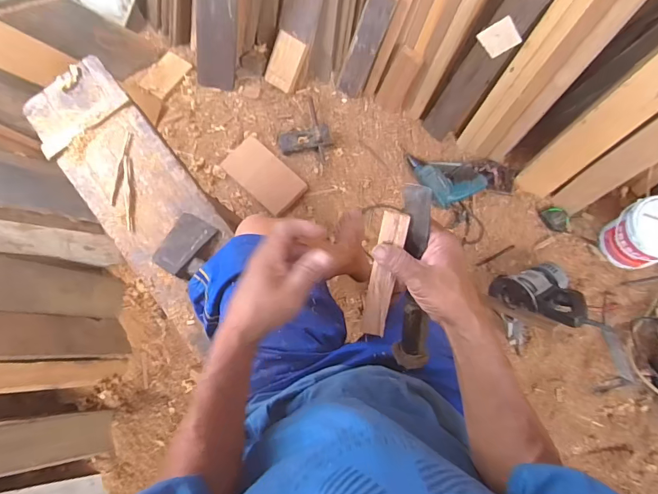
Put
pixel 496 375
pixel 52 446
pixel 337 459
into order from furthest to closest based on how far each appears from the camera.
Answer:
1. pixel 52 446
2. pixel 496 375
3. pixel 337 459

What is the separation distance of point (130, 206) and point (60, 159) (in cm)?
18.6

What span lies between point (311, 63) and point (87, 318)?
1.06 m

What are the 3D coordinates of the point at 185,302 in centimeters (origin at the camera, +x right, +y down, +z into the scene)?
(-25.4, 9.8, 73.9)

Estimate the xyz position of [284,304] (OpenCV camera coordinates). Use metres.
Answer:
(-0.047, 0.061, 0.438)

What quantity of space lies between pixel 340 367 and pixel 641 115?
1026 mm

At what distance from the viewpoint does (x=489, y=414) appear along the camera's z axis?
0.44 m

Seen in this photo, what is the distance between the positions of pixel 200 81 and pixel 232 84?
0.346ft

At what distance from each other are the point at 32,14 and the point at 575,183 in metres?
1.67

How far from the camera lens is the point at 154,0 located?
58.71 inches

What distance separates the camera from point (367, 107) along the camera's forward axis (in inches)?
57.67

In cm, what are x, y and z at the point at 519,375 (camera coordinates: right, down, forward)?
(60.3, 40.6, 129.4)

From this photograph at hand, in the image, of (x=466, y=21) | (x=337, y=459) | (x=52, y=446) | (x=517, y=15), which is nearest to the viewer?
(x=337, y=459)

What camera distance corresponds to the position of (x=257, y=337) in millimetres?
434

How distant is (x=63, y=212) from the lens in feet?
3.85

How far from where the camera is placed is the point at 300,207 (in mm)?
1408

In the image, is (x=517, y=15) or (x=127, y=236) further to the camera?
(x=517, y=15)

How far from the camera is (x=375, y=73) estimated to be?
138.9 centimetres

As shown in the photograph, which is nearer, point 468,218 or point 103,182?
point 103,182

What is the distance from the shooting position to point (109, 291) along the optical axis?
1.18 m

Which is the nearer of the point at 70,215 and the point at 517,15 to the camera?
the point at 517,15

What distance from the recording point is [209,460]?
42.0cm

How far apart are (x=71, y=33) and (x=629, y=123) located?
5.269 ft
